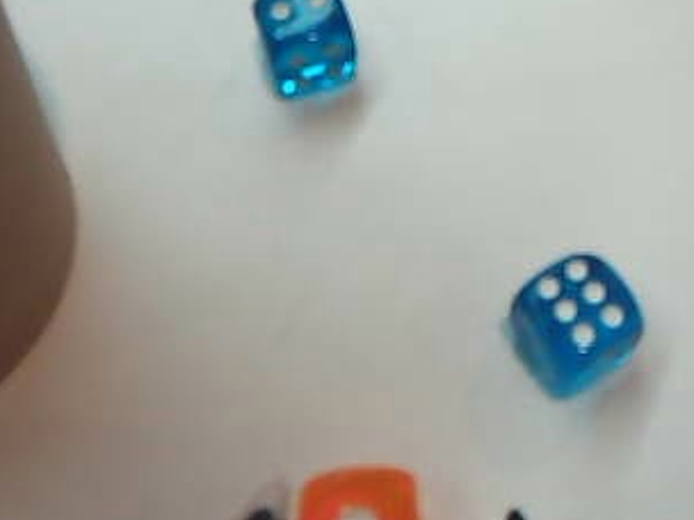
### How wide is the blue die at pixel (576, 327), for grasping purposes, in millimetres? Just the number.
14

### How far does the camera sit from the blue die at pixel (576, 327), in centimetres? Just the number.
11.3

